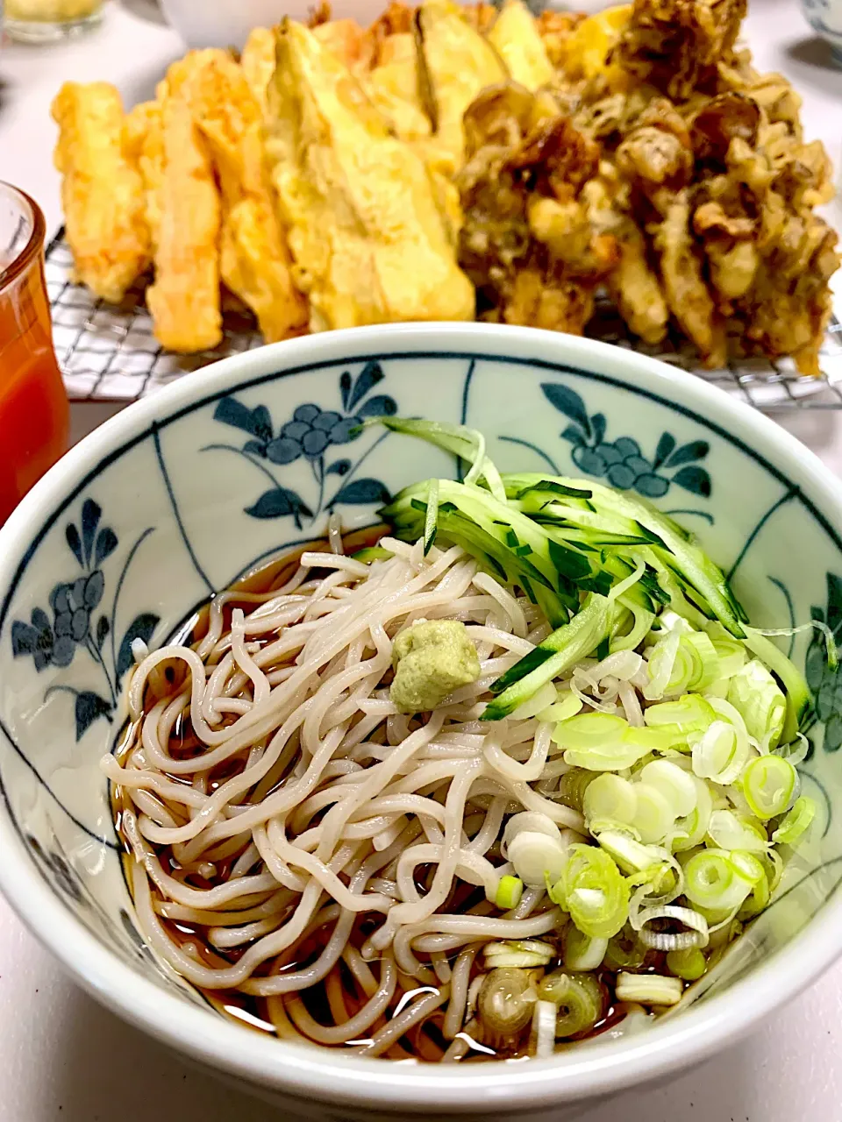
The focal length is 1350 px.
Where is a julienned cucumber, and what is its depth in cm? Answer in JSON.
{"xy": [575, 562], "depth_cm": 24.8}
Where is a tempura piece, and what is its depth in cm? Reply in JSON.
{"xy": [353, 200], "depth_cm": 34.9}
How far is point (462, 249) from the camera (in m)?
0.363
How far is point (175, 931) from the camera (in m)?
0.230
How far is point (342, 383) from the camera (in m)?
0.277
